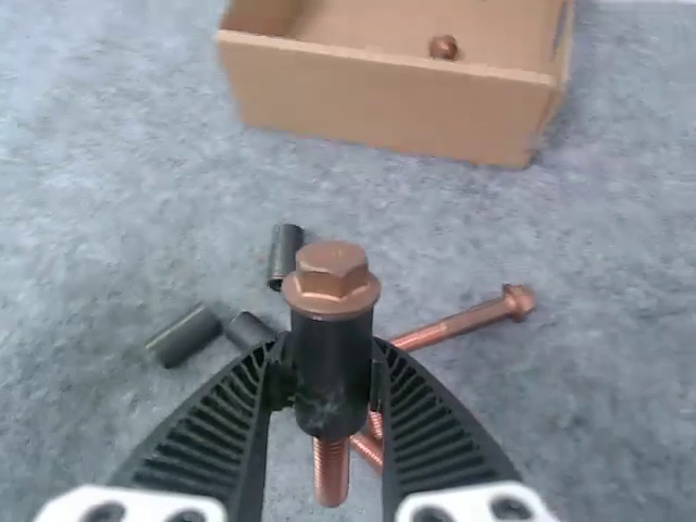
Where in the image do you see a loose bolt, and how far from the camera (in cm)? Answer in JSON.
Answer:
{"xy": [462, 318], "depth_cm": 24.4}

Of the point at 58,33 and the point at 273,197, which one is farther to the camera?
the point at 58,33

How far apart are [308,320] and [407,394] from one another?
27 mm

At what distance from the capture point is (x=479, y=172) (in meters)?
0.300

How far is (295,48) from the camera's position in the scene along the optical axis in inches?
10.39

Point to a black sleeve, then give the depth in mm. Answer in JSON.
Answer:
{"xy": [328, 360], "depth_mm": 113}

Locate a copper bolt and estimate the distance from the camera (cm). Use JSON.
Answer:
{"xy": [332, 277], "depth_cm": 10.3}

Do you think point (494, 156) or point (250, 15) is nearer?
point (494, 156)

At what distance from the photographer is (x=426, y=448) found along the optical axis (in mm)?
90

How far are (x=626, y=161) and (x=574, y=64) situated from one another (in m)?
0.089

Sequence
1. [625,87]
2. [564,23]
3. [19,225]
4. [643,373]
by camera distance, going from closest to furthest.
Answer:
[643,373]
[564,23]
[19,225]
[625,87]

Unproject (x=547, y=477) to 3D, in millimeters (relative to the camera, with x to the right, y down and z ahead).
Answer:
(83, 95, 217)

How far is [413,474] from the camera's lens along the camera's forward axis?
0.275ft

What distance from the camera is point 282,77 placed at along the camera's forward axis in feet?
0.930

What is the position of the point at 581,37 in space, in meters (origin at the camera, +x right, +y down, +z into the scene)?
(0.162, -0.163, 0.357)

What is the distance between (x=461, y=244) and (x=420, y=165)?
2.40 inches

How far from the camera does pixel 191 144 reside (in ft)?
1.062

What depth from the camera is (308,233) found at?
0.935ft

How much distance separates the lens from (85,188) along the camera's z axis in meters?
0.309

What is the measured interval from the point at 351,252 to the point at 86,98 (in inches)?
12.90
